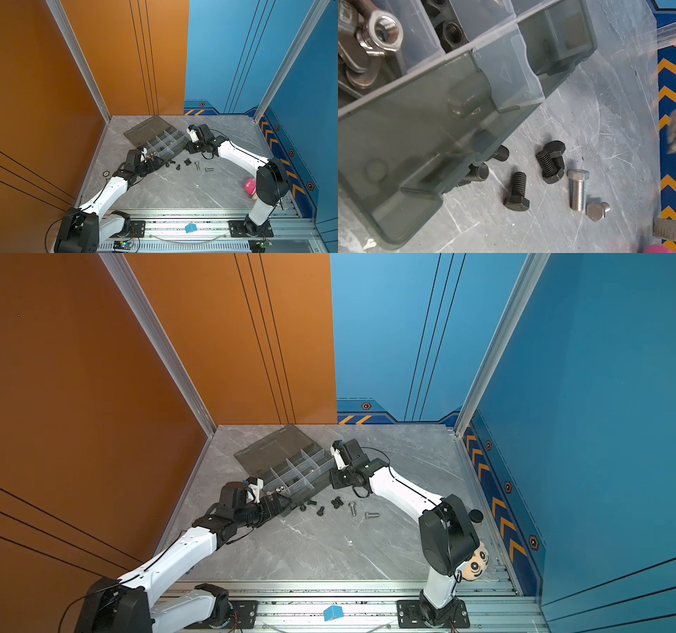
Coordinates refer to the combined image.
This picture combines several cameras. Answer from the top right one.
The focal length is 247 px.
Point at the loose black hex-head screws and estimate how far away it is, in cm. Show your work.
Pixel: (516, 191)
Opposite edges: (516, 172), (516, 210)
Apparent size = 210 - 172 = 38 px
True size ≈ 3.6 cm
Distance from the camera = focal length * true size / apparent size = 247 * 3.6 / 38 = 23.4 cm
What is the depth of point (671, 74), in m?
0.723
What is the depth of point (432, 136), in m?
0.191
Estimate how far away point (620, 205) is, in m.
0.451
